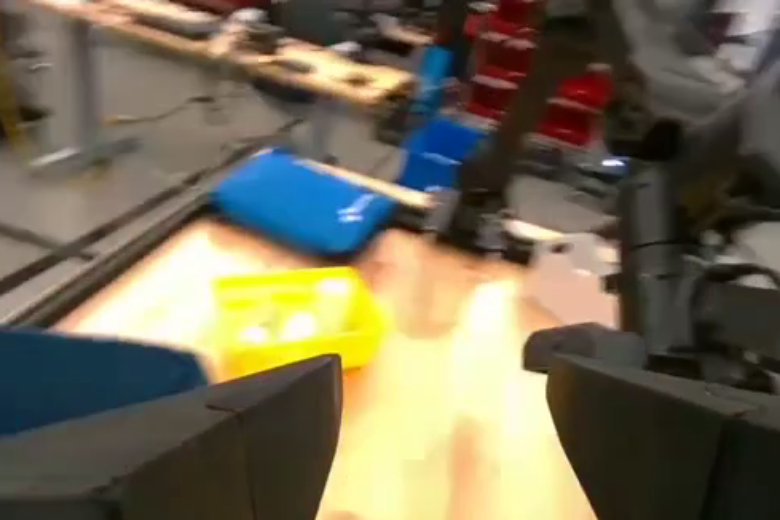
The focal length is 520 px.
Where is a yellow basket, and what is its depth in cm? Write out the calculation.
Pixel: (305, 313)
Opposite edges: (216, 326), (383, 314)
Span in the image = √((383 - 216)² + (326 - 314)²) = 167 px
Actual span ≈ 16.1 cm
Depth = focal length × actual span / span in the image = 520 × 16.1 / 167 = 50.1 cm
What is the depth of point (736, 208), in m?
0.242
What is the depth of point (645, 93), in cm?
30.6
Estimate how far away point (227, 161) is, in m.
2.946
